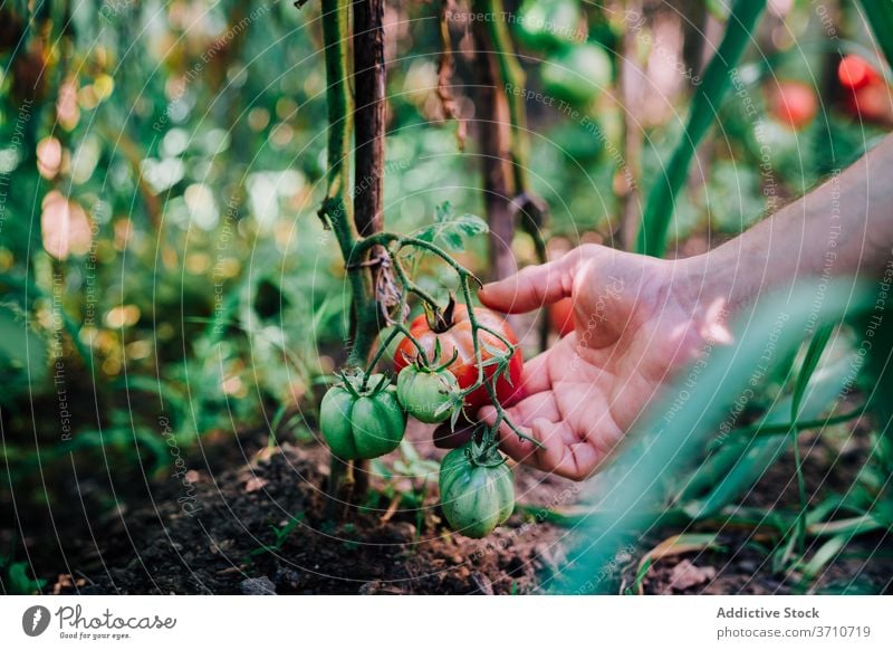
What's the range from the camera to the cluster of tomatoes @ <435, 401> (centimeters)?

59.1 cm

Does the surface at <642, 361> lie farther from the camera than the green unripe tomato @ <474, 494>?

Yes

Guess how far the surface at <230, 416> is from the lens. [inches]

35.9 in

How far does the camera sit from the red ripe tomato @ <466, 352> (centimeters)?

62.9 cm

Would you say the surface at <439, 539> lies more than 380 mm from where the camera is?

Yes

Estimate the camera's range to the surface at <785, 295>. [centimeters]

71.9 cm

